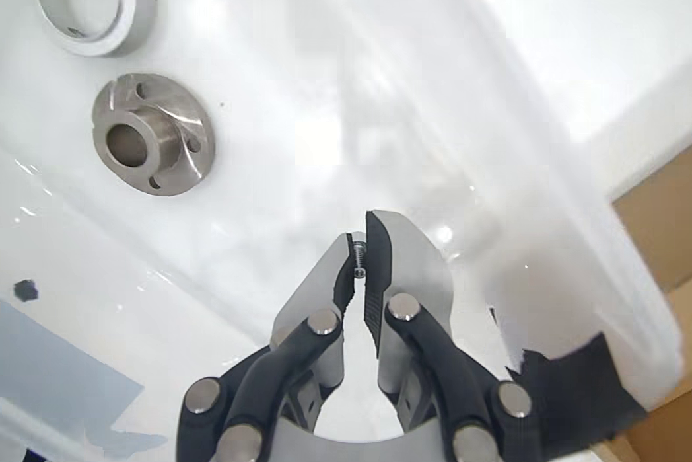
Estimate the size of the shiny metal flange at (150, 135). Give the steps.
Real size ≈ 4.9 cm
Endpoints: (114, 172), (191, 95)
Size in the image = √((191 - 114)² + (172 - 95)²) = 109 px
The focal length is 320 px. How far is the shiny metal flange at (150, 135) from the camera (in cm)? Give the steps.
Depth = focal length × real size / size in the image = 320 × 4.9 / 109 = 14.4 cm
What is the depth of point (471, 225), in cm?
18.3
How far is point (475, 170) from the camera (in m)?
0.170
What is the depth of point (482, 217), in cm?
18.1
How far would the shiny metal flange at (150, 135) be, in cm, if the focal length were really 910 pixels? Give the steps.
Depth = focal length × real size / size in the image = 910 × 4.9 / 109 = 40.9 cm
